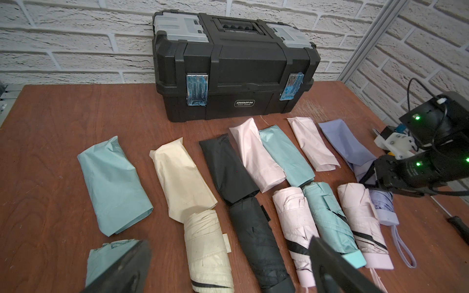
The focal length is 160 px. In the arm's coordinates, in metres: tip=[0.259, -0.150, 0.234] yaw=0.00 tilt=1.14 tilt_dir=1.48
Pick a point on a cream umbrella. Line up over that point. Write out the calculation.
Cream umbrella: pixel (208, 250)
Spot straight below the gripper: (207, 269)
Offset right in the image ≈ -0.001 m
Offset up in the image ≈ 0.023 m
Image right, in the arm's axes = (cos(yaw), sin(yaw)) = (cos(0.00), sin(0.00)) = (1.000, 0.000)
Image up, in the arm's axes = (-sin(yaw), cos(yaw)) = (0.000, 1.000)
Move = offset right × image right + offset up × image up = -0.001 × (1.000, 0.000) + 0.023 × (0.000, 1.000) = (-0.001, 0.023) m
Goal = tip + move = (0.259, -0.150) + (-0.001, 0.023) = (0.258, -0.127) m
Distance to move = √((-0.001)² + 0.023²) = 0.023 m
Lined up already (within 0.02 m)? 0.023 ≥ 0.02, so no
